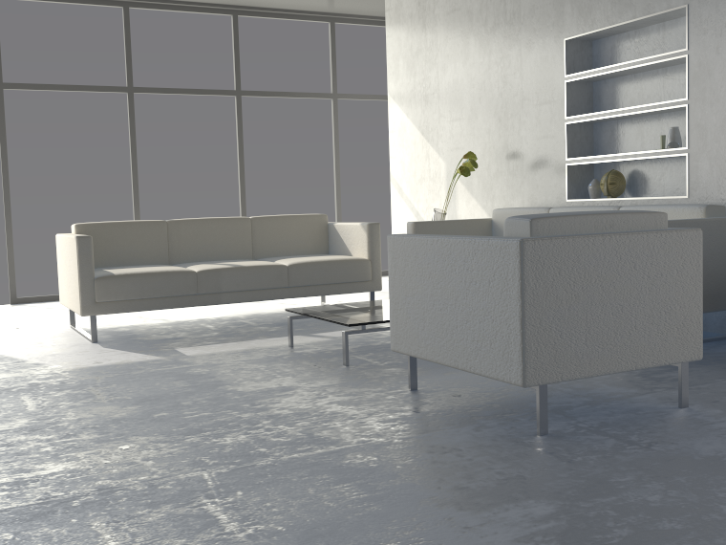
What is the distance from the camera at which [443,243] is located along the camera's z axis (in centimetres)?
282

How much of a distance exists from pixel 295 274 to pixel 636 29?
8.09ft

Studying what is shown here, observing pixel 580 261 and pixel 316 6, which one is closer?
pixel 580 261

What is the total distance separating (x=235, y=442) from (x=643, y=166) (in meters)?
3.33

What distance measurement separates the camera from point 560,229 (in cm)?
260

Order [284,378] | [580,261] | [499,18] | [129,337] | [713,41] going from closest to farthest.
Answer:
[580,261], [284,378], [713,41], [129,337], [499,18]

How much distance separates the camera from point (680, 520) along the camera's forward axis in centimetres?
185

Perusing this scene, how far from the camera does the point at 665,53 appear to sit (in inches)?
188

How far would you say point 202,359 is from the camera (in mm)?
4037

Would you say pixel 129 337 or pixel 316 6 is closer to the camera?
pixel 129 337

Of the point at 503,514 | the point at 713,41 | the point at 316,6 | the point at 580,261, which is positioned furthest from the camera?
the point at 316,6

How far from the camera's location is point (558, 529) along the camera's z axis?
71.8 inches

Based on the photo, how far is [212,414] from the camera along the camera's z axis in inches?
116

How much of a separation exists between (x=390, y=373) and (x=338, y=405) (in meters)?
0.59

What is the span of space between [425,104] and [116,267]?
2.79 m

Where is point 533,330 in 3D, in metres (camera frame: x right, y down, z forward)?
(0.50, 0.17, 2.49)

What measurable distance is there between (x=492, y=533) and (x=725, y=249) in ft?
8.83

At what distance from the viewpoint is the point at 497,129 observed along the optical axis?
5.82 meters

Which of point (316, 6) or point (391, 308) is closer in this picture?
point (391, 308)

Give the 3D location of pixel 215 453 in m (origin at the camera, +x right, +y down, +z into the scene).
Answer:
(-0.43, 0.53, 2.46)

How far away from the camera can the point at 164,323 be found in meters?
5.35

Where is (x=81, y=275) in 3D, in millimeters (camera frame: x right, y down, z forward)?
(-1530, 18, 4587)

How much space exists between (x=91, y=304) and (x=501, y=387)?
8.10 feet
